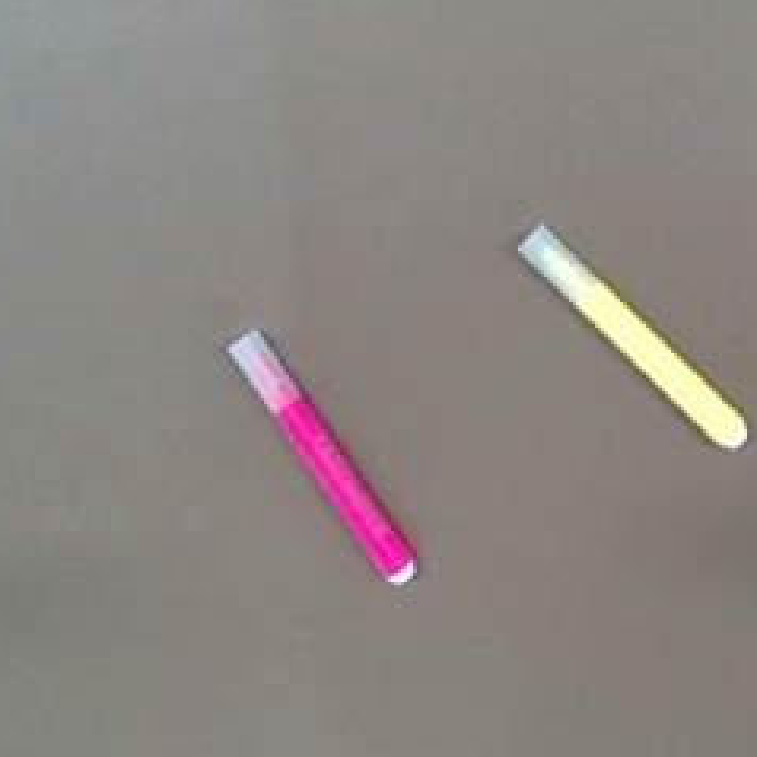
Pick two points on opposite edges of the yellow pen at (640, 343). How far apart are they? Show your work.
Real size ≈ 13.4 cm
Opposite edges: (528, 234), (742, 443)
Size in the image = sqrt((742 - 528)^2 + (443 - 234)^2) = 299 px
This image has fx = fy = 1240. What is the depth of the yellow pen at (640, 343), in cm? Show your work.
Depth = focal length * real size / size in the image = 1240 * 13.4 / 299 = 55.6 cm
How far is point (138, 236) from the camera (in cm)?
53.6
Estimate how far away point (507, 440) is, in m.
0.557
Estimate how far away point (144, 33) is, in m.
0.517
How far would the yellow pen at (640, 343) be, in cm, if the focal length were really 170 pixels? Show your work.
Depth = focal length * real size / size in the image = 170 * 13.4 / 299 = 7.6 cm
